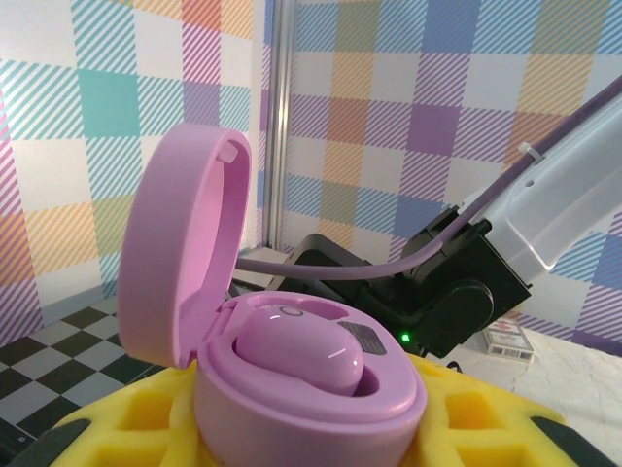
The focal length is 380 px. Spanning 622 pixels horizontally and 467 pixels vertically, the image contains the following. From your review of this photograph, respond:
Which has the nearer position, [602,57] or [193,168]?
[193,168]

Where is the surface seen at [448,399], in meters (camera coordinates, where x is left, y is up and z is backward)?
(-0.024, -0.028, -0.065)

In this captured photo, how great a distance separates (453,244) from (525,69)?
52.9cm

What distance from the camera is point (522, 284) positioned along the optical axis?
0.24 metres

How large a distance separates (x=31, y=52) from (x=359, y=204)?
0.60m

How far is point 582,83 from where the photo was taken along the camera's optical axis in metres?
0.58

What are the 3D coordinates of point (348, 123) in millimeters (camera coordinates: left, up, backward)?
(-89, 232, -791)

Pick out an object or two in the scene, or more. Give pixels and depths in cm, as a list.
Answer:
- open pink case (301, 414): 4.9 cm

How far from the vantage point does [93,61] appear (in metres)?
0.50

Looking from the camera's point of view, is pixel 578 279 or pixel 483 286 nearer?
pixel 483 286

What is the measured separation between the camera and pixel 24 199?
46.9 centimetres

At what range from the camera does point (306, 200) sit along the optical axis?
0.89 m

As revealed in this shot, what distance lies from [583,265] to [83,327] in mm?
760

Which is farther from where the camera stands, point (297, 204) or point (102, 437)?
point (297, 204)

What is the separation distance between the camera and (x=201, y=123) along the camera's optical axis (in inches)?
27.13

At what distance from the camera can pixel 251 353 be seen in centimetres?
5.9

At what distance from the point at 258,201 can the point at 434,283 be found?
68.6 cm

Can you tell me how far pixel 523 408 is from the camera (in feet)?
0.20
